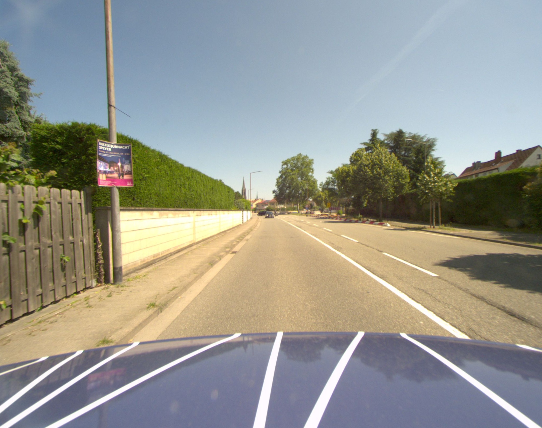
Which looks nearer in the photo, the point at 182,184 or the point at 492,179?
the point at 182,184

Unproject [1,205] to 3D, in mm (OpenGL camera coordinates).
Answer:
(-3520, 111, -3292)

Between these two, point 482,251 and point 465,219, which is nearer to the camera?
point 482,251

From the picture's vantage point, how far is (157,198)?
8.90 m

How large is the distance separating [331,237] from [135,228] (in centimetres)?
904

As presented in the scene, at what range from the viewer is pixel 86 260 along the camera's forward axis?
15.3 ft

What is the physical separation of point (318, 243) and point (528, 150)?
5108 cm

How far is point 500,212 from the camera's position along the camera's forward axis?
14857 mm

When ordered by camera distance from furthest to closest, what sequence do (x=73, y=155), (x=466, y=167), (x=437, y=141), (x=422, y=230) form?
1. (x=466, y=167)
2. (x=437, y=141)
3. (x=422, y=230)
4. (x=73, y=155)

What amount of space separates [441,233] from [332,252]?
8396mm

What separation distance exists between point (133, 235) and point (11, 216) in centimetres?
255

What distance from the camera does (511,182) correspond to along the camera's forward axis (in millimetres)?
14143

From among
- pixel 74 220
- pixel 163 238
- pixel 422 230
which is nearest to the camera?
pixel 74 220

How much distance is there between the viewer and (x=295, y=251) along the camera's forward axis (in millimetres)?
8849

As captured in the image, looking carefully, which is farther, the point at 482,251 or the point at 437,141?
the point at 437,141

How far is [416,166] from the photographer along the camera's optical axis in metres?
39.4

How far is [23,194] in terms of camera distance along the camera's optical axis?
3.89 metres

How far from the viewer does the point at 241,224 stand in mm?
25248

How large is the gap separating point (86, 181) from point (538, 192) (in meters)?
20.6

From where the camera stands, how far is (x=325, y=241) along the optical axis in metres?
11.0

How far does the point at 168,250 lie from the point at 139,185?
2241 millimetres

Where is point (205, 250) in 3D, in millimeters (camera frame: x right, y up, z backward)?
(-2648, -1479, -9899)

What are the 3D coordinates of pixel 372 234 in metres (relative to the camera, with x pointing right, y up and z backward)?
(5.68, -1.16, -13.13)
